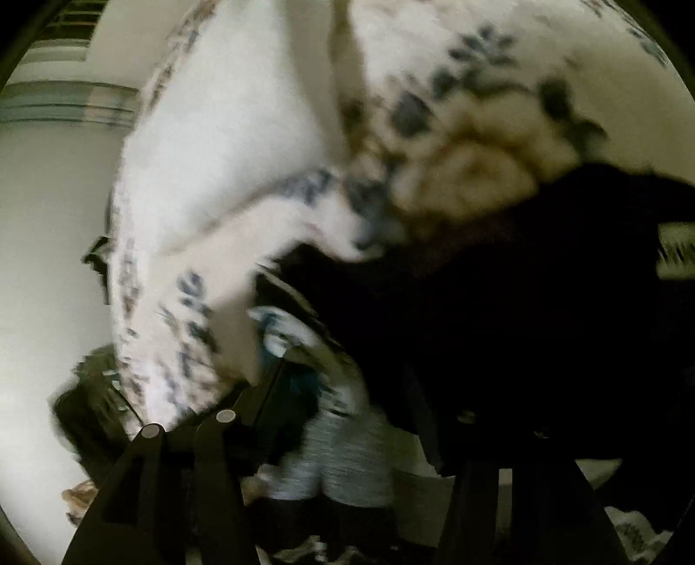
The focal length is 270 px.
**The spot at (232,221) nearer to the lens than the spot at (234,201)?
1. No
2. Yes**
1

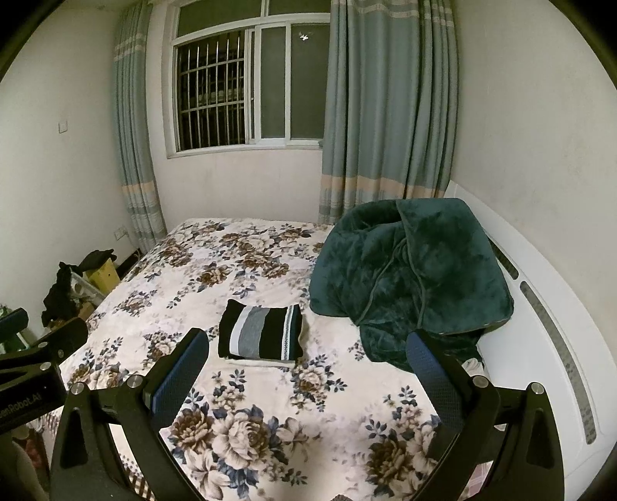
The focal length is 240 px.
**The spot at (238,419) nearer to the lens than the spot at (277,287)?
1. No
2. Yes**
2

